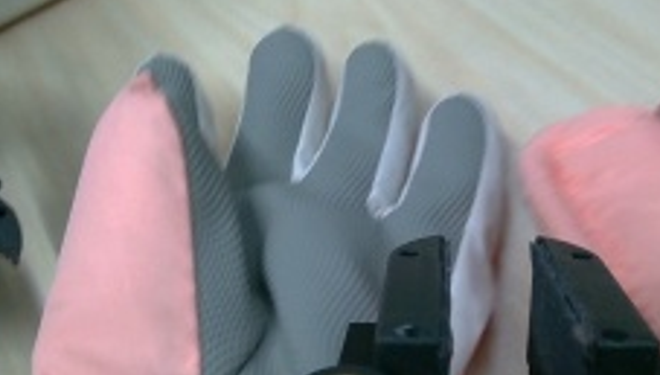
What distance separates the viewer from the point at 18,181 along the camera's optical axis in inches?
9.84

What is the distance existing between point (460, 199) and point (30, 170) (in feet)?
0.553

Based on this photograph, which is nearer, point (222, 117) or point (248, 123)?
point (248, 123)

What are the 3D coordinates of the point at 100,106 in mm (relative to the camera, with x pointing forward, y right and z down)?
(265, -87, -31)

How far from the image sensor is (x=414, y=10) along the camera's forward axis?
0.820 ft

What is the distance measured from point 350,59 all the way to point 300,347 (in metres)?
0.099

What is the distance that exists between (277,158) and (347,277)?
50mm

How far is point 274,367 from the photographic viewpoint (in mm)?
137

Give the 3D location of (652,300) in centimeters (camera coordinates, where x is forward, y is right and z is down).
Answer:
(10.0, 5.5, 1.9)

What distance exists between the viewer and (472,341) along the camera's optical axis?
0.148 meters

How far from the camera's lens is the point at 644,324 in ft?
0.228

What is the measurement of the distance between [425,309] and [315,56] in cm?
13.8

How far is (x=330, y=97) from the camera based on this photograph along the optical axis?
0.652 ft

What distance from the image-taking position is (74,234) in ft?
0.506

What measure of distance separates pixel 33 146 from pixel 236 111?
81 millimetres

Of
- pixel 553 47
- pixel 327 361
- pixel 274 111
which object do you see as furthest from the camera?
pixel 553 47

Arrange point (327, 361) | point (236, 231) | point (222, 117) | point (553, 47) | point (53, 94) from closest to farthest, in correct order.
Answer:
point (327, 361), point (236, 231), point (553, 47), point (222, 117), point (53, 94)

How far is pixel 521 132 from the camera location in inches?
7.87

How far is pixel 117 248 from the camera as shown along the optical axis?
0.479ft

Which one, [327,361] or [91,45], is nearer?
[327,361]

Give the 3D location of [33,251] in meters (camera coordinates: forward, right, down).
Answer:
(0.227, -0.098, 0.022)

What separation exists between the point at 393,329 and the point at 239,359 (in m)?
0.070

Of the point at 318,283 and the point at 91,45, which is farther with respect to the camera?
the point at 91,45
